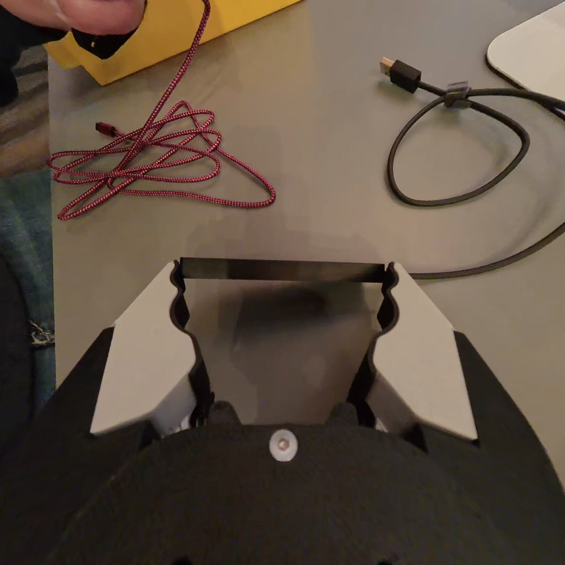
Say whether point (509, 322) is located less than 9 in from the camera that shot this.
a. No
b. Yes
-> b
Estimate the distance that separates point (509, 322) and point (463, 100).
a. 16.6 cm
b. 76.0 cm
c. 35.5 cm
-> a
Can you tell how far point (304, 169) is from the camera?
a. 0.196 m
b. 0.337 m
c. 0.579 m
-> a
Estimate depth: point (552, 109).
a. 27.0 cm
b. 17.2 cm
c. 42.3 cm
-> b
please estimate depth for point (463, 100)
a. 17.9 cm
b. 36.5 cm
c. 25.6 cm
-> a
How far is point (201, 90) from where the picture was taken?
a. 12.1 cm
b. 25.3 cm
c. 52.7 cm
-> b
